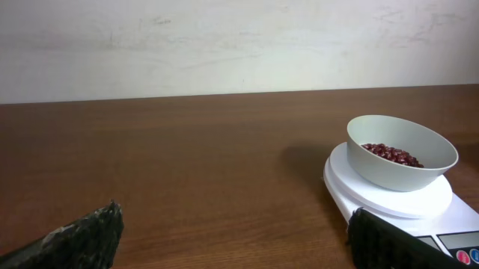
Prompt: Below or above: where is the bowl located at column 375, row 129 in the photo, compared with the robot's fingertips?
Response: In the photo, the bowl located at column 375, row 129 is above the robot's fingertips.

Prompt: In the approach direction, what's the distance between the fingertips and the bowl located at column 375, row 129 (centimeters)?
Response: Estimated 24.9 cm.

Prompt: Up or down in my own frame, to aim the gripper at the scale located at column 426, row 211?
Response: It's down.

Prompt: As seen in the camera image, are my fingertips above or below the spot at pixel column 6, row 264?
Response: The fingertips appear above the spot at pixel column 6, row 264 in the camera image.

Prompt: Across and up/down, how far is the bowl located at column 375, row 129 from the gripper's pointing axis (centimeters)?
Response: It's 19.7 cm to the right and 7.6 cm down in the gripper's frame.

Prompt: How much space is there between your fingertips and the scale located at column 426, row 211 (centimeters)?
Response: About 27.5 cm straight-line.

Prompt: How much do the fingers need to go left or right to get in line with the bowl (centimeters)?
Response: For the bowl: 19.7 cm to the right.

